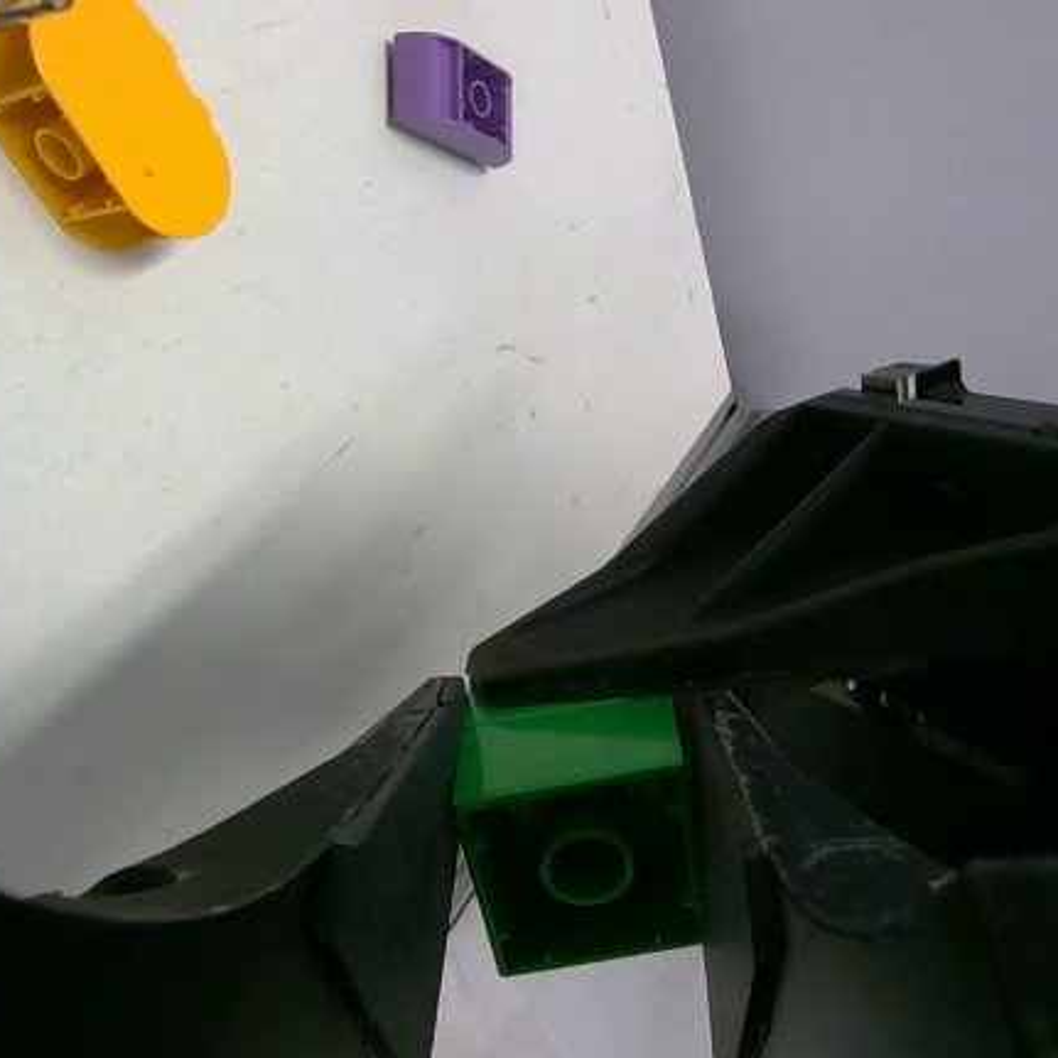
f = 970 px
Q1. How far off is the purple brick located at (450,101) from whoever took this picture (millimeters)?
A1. 364 millimeters.

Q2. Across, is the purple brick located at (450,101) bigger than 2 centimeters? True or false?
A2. True.

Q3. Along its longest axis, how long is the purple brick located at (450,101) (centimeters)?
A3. 5.3 centimeters.

